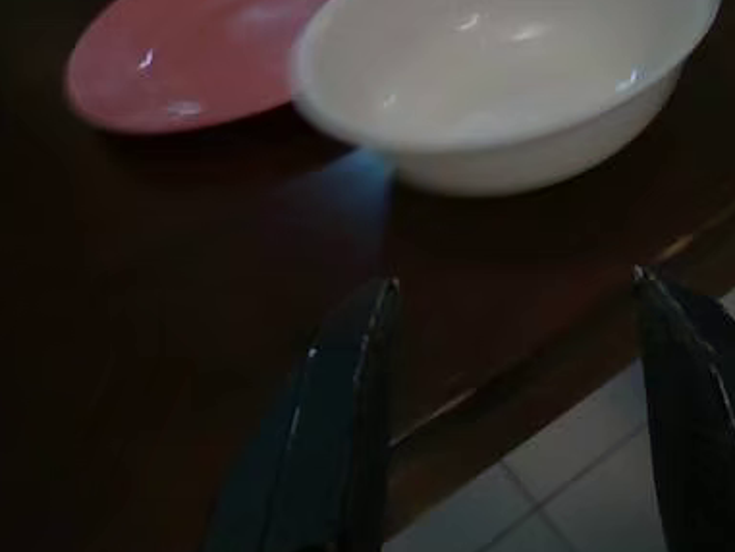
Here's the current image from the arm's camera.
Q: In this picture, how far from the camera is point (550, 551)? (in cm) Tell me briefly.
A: Roughly 90.1 cm.
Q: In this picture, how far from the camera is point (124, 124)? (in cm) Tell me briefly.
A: Roughly 38.2 cm.
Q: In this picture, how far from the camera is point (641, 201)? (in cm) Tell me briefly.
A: Roughly 26.0 cm.
